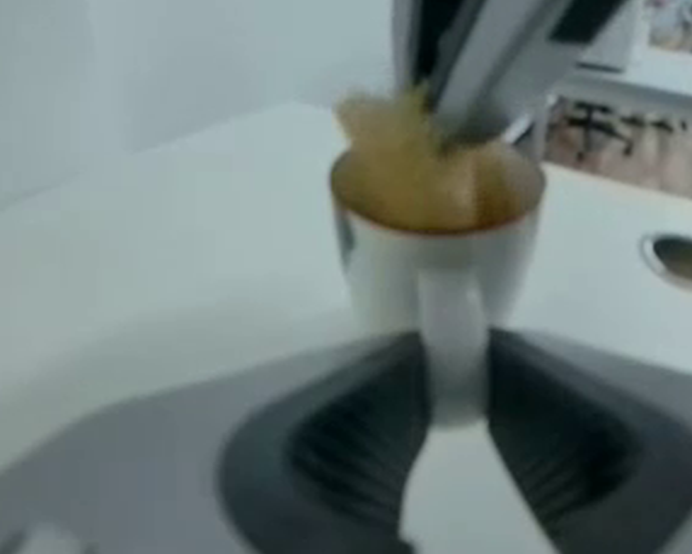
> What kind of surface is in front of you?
It is a plain, pale, flat surface that looks like a tabletop.
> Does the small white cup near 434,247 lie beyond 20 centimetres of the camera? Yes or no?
no
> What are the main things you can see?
A white mug, something yellowish-brown in it, and gripper jaws
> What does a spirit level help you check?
A spirit level helps check whether a surface is perfectly horizontal or vertical.
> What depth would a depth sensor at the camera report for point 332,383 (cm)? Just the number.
8.9
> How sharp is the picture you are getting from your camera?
Blurry and soft
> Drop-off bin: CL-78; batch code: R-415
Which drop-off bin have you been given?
CL-78
